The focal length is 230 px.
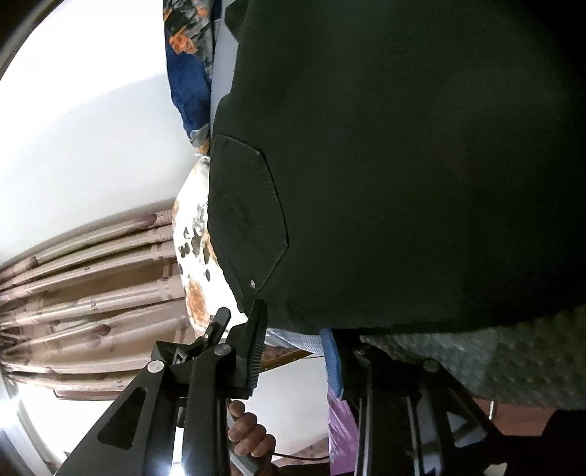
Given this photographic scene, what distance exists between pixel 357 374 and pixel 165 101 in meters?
0.76

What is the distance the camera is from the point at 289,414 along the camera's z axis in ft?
3.46

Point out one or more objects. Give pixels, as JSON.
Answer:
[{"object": "pants", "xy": [403, 146]}, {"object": "beige curtain", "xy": [91, 264]}]

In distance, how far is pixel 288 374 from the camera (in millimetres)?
1090

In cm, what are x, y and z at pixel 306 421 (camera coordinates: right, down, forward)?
(7.1, 108.2, 108.4)

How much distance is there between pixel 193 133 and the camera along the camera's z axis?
0.56m

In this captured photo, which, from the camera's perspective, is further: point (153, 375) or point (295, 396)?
point (295, 396)

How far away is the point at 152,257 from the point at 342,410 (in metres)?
1.02

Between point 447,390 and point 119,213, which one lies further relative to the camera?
point 119,213

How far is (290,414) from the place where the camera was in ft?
3.47

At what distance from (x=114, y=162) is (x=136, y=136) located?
0.16 meters

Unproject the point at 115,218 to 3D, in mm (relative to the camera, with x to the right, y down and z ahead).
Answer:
(-967, -155, 923)

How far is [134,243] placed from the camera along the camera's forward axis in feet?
2.92

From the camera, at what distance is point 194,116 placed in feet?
1.62

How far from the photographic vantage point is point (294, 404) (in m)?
1.08

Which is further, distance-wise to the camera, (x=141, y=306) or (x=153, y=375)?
(x=141, y=306)

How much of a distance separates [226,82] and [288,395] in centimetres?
135.9

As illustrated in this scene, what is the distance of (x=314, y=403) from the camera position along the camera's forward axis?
112.0 cm
